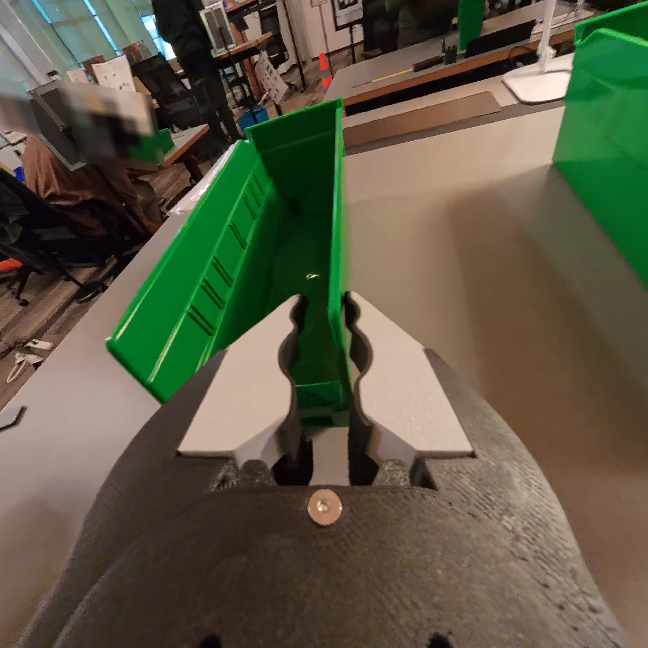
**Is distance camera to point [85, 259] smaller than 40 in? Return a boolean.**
False

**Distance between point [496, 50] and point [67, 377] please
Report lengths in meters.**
Looks like 1.863 m.

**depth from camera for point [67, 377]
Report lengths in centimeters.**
27.6 cm or so.

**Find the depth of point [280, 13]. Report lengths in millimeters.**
Looks like 4334 mm.

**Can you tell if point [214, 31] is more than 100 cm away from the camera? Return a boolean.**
True

